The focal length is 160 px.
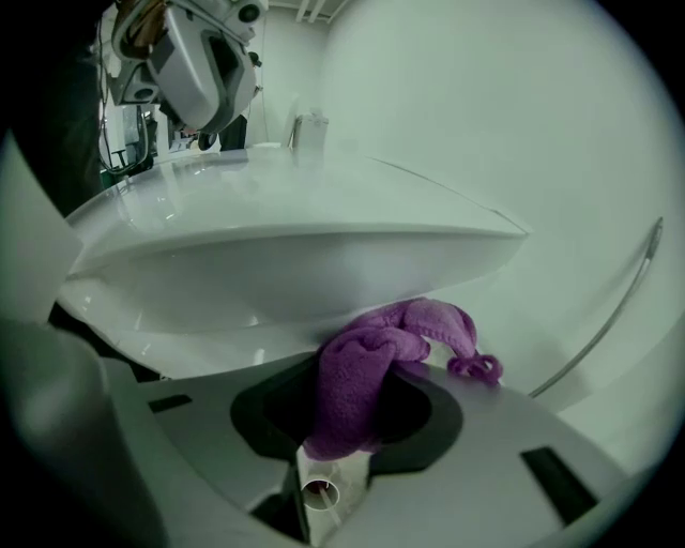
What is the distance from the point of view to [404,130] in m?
0.647

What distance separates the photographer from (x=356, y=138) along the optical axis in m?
1.006

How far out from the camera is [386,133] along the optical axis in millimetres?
752

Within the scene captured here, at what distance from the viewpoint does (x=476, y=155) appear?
39.8 cm

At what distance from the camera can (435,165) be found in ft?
1.849

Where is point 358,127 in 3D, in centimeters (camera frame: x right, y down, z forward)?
(10.1, -109.8, 96.6)

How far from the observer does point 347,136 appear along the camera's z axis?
3.647 feet

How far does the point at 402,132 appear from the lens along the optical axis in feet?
2.156

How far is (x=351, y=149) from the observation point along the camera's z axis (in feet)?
3.592

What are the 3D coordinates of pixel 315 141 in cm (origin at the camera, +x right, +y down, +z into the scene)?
(-18.6, -84.6, 85.5)

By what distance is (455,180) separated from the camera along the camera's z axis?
19.78 inches
